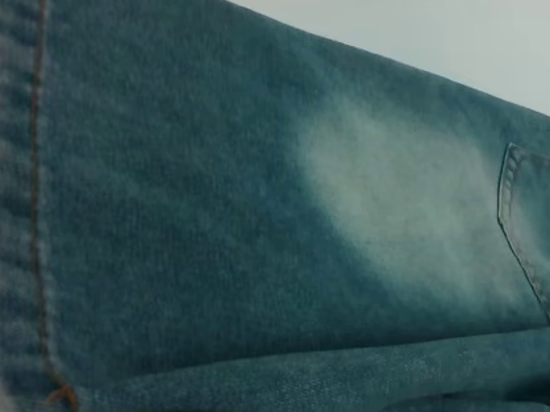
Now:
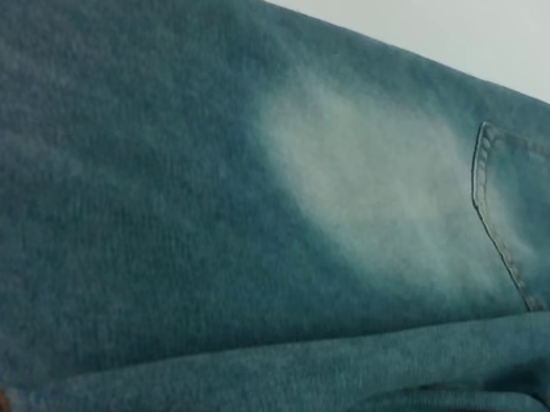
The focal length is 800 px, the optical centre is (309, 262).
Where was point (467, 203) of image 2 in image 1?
[492, 221]
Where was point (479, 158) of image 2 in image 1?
[505, 178]
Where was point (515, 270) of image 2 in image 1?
[537, 285]
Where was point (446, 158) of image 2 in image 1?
[473, 177]
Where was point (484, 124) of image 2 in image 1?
[511, 145]
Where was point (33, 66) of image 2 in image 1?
[95, 96]
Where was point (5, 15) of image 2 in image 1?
[71, 49]
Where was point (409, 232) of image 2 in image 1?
[436, 248]
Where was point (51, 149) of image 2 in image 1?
[111, 172]
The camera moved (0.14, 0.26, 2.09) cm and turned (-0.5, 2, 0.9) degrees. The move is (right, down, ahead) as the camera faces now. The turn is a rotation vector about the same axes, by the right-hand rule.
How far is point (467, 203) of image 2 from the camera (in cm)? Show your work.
Match in image 1: (492, 221)
Lens distortion: small
Corrected for the turn = (492, 221) rotated by (0.5, -2, -0.9) degrees = (462, 212)
Parallax in y = 212 − 203 = 9 px, too small to triangulate
Estimated depth ≈ 36.6 cm
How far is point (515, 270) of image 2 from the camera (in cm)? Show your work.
Match in image 1: (537, 285)
Lens distortion: small
Corrected for the turn = (537, 285) rotated by (0.5, -2, -0.9) degrees = (507, 275)
Parallax in x = 507 − 515 = -8 px, too small to triangulate
Estimated depth ≈ 36.7 cm
